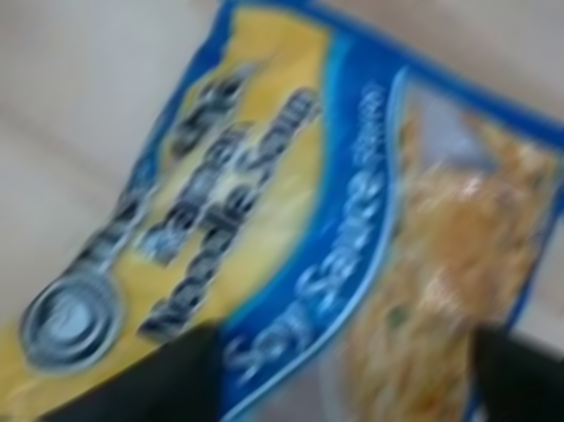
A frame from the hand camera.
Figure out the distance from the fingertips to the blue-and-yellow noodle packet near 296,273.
I estimate 2.1 centimeters.
